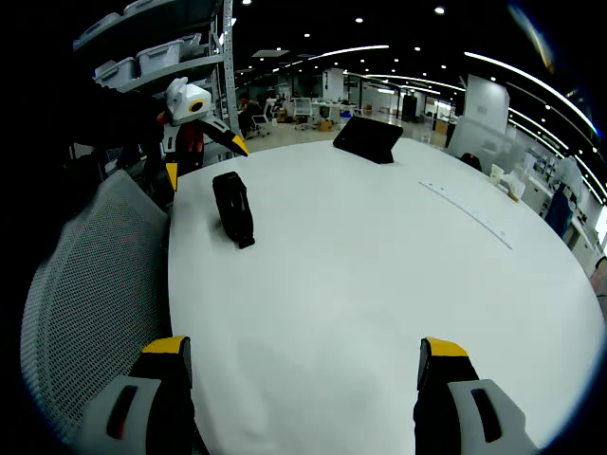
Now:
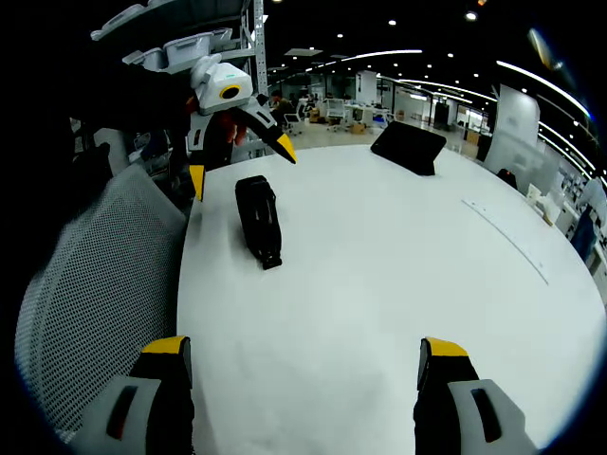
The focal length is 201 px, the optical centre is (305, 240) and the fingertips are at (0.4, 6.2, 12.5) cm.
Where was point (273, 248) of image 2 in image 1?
[247, 231]
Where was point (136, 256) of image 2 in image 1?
[127, 251]
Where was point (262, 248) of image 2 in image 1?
[237, 231]
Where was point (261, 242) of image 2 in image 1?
[236, 226]
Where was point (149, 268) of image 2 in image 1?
[139, 262]
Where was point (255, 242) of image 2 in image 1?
[231, 226]
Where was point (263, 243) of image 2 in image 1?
[238, 227]
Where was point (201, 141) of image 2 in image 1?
[173, 146]
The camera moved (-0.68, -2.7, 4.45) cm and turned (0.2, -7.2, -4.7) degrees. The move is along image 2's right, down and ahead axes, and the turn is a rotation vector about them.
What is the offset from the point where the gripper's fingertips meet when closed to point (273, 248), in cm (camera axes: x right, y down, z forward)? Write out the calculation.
Same point in image 1: (247, 231)
Lens distortion: small
With the camera's turn undone = (247, 231) rotated by (-0.2, 7.2, 4.7) degrees = (274, 228)
Parallax in y = 228 - 248 = -20 px
Pixels from centre = 228 - 240 = -12 px
Depth = (focal length * move down - pixels from centre * move ahead) / parallax = (201 * (-2.7) - (-12) * 4.45) / (-20) = (-542.7 - (-53.4)) / (-20) = -489.3 / (-20) = 24.5 cm
Right of the camera: about -3.8 cm
Down from the camera: about 1.1 cm
Offset = (right, down, depth) - fingertips = (-3.8, 1.1, 24.5) - (0.4, 6.2, 12.5) = (-4.2, -5.1, 12.0) cm
Would closing now pinch that exact spot? no
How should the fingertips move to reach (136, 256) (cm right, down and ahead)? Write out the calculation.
Same point in image 1: (127, 251)
Lens distortion: too large to triangulate
Depth: about 20.1 cm
Right of the camera: about -22.9 cm
Down from the camera: about 2.2 cm
Offset = (right, down, depth) - fingertips = (-22.9, 2.2, 20.1) - (0.4, 6.2, 12.5) = (-23.3, -4.0, 7.6) cm
Would closing now pinch that exact spot? no
